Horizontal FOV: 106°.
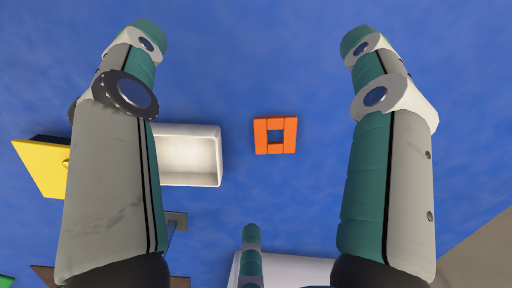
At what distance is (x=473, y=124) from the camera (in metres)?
0.34

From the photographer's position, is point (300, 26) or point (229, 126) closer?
point (300, 26)

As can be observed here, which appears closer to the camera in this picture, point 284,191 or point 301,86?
point 301,86

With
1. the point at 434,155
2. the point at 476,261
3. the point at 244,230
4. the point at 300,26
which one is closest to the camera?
the point at 244,230

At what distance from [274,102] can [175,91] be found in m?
0.15

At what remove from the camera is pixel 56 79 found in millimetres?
292

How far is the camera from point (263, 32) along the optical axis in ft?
0.85

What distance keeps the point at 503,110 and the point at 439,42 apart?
0.610ft

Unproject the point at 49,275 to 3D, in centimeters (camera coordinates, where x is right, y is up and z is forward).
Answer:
(-66.0, -42.0, 62.6)

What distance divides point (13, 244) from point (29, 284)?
0.27 m

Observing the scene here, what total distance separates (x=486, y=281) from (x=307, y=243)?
1.77m

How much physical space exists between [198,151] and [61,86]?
22.4 cm

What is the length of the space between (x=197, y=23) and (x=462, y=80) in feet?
1.29

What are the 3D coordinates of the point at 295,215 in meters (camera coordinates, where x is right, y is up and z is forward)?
(0.095, -0.172, 0.470)

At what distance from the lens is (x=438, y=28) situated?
0.843 ft

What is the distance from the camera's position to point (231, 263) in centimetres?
59.7

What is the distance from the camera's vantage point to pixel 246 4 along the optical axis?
24.2 centimetres

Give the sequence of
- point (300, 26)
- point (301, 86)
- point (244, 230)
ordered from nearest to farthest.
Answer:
point (244, 230) < point (300, 26) < point (301, 86)

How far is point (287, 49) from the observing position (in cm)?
27.0

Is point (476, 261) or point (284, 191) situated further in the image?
point (476, 261)

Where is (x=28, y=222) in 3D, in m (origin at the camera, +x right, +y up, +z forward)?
(-0.560, -0.193, 0.482)

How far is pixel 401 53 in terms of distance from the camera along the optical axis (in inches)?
10.77

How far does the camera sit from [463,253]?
1.48m
